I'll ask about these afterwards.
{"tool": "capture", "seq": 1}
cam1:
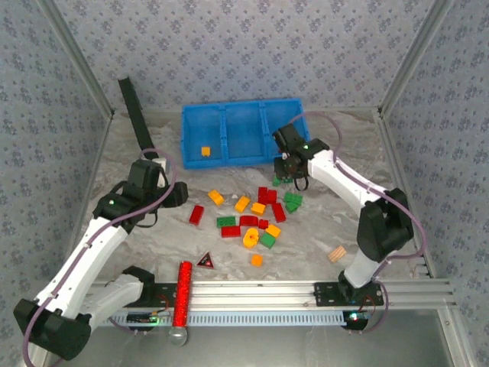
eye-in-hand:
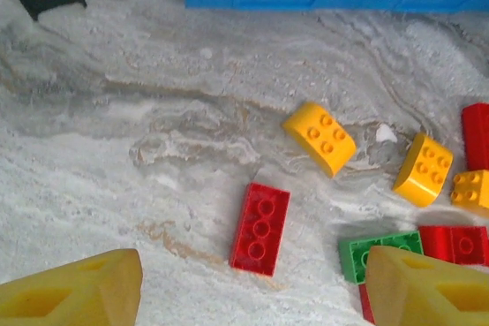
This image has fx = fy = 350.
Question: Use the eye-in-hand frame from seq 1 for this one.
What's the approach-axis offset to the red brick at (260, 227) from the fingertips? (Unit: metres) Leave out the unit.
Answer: 0.137

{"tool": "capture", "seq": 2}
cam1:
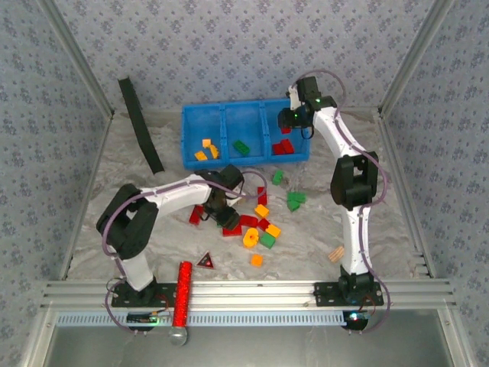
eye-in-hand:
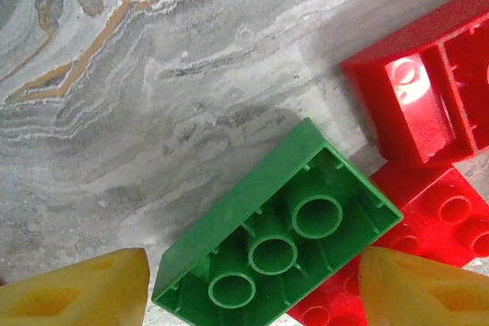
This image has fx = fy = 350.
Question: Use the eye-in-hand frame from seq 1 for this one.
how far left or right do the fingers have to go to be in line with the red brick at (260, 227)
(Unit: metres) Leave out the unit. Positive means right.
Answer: +0.007

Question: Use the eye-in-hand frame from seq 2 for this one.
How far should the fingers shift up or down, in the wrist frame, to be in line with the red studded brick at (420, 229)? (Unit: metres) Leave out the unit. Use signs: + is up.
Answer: +0.003

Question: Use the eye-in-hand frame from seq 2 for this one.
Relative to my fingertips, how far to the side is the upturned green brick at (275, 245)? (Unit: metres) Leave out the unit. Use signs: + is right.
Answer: +0.006

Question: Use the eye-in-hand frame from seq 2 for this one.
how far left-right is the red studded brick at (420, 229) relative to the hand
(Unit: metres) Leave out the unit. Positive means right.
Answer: +0.049

